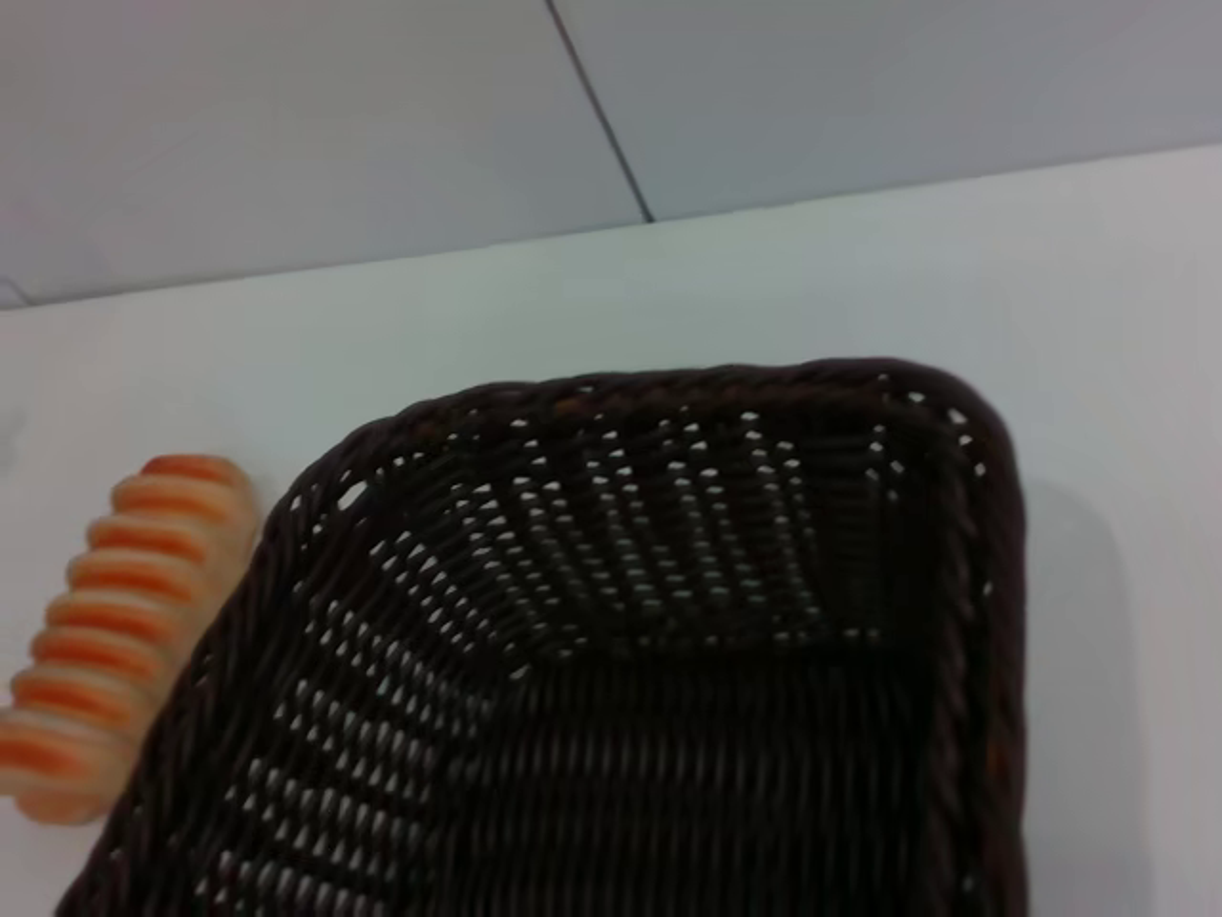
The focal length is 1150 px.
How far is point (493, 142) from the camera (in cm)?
48.2
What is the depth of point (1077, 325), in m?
0.400
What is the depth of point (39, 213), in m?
0.580
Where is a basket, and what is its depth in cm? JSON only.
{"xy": [667, 667], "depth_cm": 37.2}
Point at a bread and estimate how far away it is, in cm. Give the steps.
Position in the image: (115, 631)
Edges: (21, 810), (218, 459)
Span in the image = √((218 - 21)² + (810 - 459)²) = 403 px
True span ≈ 13.8 cm
Distance from the camera = focal length · true span / span in the image = 1150 · 13.8 / 403 = 39.4 cm
